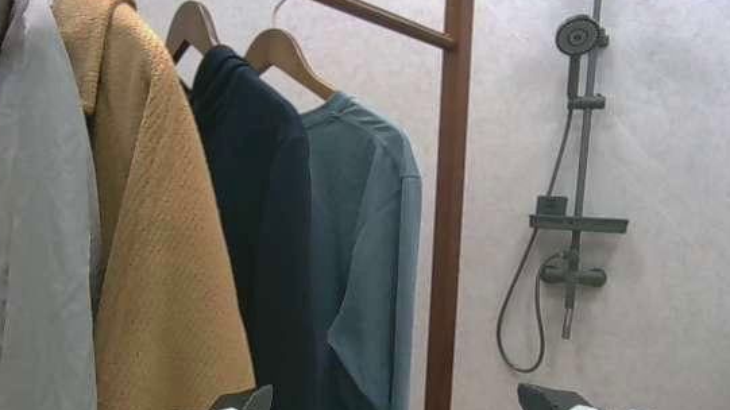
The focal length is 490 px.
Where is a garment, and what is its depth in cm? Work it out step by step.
Pixel: (170, 343)
Edges: (102, 280), (230, 267)
Apparent span = √((230 - 102)² + (280 - 267)²) = 129 px
True span ≈ 10.2 cm
Distance from the camera = focal length · true span / apparent span = 490 · 10.2 / 129 = 38.7 cm
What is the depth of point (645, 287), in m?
1.413
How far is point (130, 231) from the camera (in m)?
0.389
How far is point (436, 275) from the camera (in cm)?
90.4
